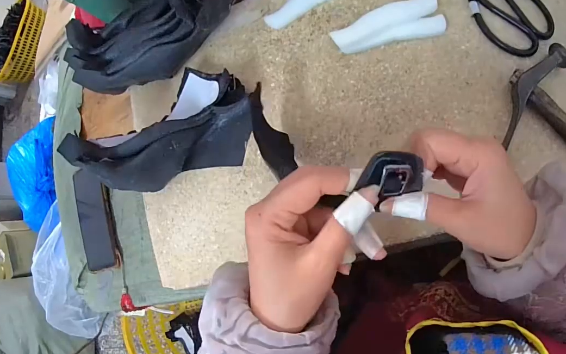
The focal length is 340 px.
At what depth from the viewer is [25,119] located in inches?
68.07

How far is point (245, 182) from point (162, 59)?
17.8 centimetres

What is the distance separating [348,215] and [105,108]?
45.7 centimetres

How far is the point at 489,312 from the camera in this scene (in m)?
0.24

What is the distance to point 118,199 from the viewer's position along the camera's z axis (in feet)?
1.46

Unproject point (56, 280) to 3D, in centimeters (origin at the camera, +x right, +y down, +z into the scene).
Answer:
(-52.3, 21.0, 60.2)

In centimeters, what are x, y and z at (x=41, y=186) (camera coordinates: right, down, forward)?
(-66.4, 0.2, 73.7)

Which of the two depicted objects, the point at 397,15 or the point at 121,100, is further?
the point at 121,100

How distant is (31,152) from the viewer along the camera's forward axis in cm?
72.9

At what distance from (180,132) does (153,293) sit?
0.745 ft

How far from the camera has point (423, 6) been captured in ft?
0.98

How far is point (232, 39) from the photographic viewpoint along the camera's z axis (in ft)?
1.27

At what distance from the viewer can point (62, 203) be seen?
482mm

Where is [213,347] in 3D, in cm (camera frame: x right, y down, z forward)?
(-4.9, 10.9, 19.4)

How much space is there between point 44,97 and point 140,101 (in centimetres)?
54.4

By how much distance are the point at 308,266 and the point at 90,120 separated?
478 mm

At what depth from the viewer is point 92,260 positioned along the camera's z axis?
44.4 centimetres

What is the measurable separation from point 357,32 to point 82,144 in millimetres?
309

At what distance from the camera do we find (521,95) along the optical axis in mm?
260
